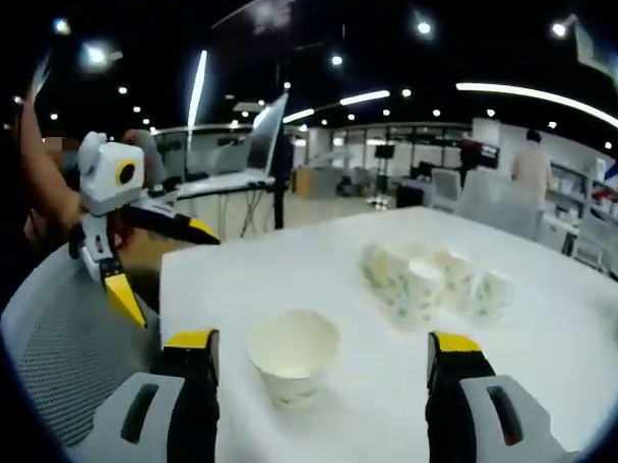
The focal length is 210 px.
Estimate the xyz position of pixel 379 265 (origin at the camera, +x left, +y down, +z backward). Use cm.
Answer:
(-11.3, 5.4, -32.9)

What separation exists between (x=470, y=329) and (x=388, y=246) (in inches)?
7.34

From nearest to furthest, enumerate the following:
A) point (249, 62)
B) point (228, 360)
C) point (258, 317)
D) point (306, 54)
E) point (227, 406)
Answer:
point (227, 406) → point (228, 360) → point (258, 317) → point (249, 62) → point (306, 54)

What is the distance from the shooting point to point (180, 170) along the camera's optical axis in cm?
518.5

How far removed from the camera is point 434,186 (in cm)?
202.4

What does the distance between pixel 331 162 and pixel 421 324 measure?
553.1cm

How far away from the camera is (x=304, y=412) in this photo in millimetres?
145

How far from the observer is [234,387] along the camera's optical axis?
167mm

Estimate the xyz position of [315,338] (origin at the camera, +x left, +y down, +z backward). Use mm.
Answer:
(-4, 83, -153)

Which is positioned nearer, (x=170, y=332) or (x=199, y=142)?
(x=170, y=332)

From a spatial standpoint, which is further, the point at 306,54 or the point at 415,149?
the point at 415,149

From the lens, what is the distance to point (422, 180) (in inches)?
158.88

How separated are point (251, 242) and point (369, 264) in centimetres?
31.5

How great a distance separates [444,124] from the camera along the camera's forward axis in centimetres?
406.2

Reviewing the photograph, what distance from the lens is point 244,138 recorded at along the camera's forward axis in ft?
18.24

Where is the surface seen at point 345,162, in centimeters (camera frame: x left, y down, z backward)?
(-91.9, -178.2, -533.7)

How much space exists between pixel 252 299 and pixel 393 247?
234 mm

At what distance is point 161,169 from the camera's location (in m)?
1.71

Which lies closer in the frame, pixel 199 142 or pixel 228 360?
pixel 228 360

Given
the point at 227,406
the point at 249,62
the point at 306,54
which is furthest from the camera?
the point at 306,54

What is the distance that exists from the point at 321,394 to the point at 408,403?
0.09m

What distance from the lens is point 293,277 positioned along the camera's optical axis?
15.23 inches

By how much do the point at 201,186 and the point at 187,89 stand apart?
4.61 metres
